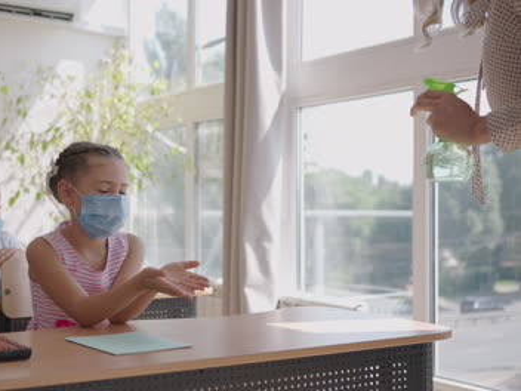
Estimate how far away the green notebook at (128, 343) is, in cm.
206.6
